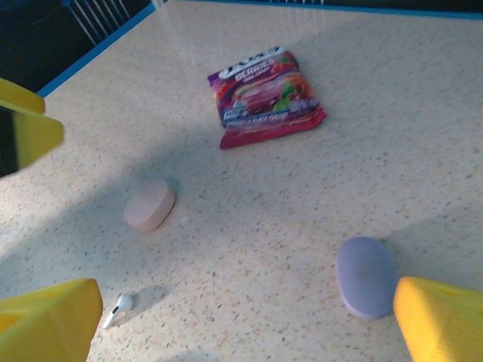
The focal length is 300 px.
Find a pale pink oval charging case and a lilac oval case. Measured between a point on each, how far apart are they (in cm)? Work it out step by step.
Pale pink oval charging case: pixel (146, 210), depth ~ 30.9 cm
Lilac oval case: pixel (367, 278), depth ~ 21.2 cm
Offset in the image plane ~ 19.5 cm
Depth offset = 30.9 - 21.2 = 9.7 cm
Straight-line distance = sqrt(offset in the image plane**2 + depth offset**2) = sqrt(19.5**2 + 9.7**2) = 21.8 cm
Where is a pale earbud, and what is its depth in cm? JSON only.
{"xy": [124, 303], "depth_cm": 26.8}
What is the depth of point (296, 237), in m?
0.272
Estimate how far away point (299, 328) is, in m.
0.229
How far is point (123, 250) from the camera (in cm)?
31.5
